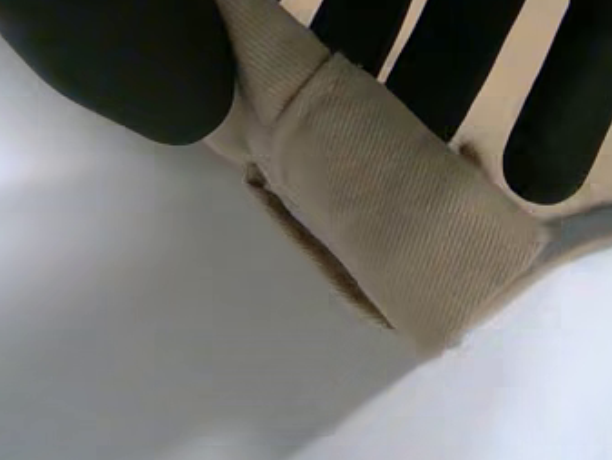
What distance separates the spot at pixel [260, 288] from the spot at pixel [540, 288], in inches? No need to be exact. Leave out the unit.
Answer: 5
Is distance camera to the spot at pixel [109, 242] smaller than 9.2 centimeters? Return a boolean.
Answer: False
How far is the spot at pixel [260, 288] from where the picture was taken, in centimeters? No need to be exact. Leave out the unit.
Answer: 21
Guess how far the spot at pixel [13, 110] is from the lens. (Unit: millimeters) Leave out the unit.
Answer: 193
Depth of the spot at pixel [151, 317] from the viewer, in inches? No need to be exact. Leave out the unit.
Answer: 7
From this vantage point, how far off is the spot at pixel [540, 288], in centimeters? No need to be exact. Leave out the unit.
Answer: 27
